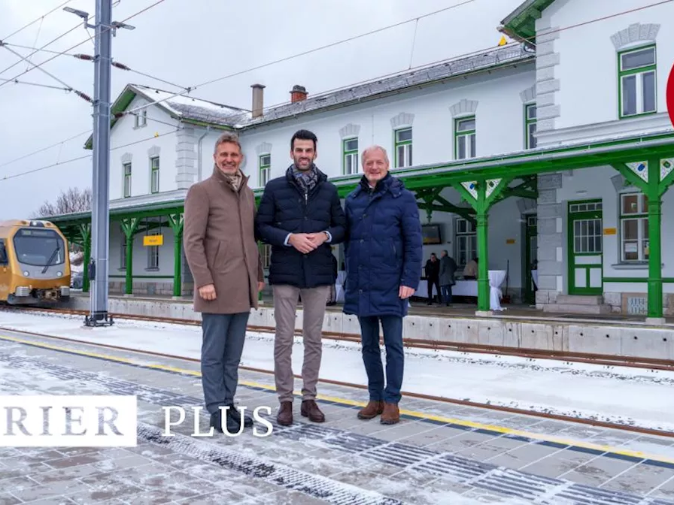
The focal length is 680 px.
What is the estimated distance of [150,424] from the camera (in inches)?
182

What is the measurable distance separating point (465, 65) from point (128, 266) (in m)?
13.7

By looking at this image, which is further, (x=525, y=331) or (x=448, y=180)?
(x=448, y=180)

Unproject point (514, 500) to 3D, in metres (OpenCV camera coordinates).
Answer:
(0.82, 1.15, 3.11)

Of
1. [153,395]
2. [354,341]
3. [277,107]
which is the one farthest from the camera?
[277,107]

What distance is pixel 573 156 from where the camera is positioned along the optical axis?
11813mm

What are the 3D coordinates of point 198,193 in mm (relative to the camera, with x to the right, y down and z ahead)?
(-901, -384, 4401)

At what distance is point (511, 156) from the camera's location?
507 inches

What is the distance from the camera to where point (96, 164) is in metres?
13.3

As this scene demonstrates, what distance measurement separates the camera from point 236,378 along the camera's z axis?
4.57m

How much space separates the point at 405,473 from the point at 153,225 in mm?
24752

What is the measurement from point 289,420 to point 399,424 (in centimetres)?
75

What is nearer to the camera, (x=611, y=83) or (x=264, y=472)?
(x=264, y=472)

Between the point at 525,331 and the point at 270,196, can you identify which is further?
the point at 525,331

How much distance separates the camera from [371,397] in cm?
487

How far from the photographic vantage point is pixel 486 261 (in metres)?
13.8

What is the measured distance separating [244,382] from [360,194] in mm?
2486

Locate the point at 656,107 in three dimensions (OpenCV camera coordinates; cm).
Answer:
(644, -294, 1355)

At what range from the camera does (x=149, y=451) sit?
3970 millimetres

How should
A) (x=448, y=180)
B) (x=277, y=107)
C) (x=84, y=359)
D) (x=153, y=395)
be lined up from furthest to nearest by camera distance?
(x=277, y=107), (x=448, y=180), (x=84, y=359), (x=153, y=395)

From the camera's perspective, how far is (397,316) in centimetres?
465

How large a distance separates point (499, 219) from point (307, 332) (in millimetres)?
14599

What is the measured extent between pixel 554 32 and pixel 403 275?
12406mm
